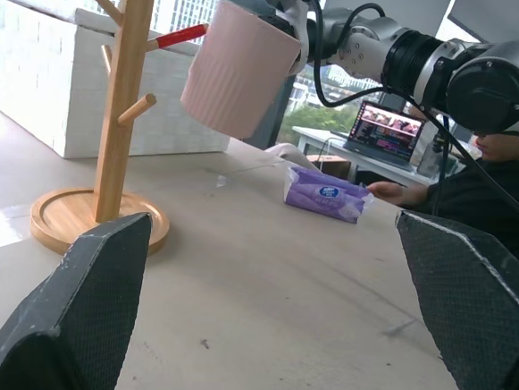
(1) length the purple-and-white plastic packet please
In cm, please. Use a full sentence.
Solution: The actual length of the purple-and-white plastic packet is close to 12.6 cm.
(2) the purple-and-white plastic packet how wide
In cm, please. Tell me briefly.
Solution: Edge to edge, the purple-and-white plastic packet spans 6.3 cm.
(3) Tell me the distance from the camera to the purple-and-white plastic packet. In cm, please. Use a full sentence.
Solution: In camera coordinates, the purple-and-white plastic packet has a depth of 54.7 cm.
